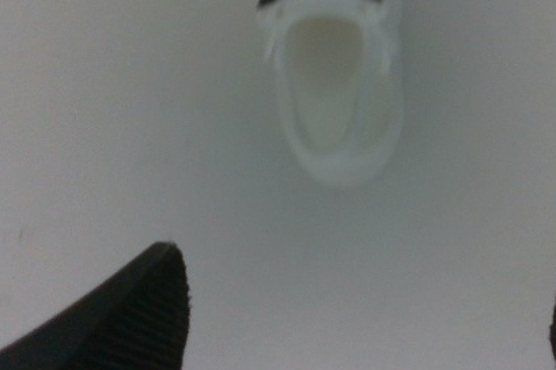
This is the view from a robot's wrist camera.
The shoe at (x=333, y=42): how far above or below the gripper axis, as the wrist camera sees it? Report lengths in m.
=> up 0.02
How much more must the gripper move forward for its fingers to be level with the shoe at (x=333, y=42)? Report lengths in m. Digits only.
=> 0.14
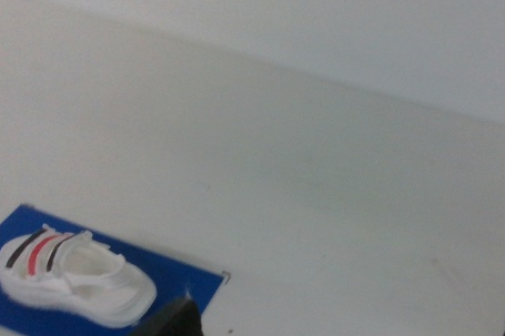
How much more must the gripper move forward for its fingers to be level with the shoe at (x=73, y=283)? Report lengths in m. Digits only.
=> 0.21
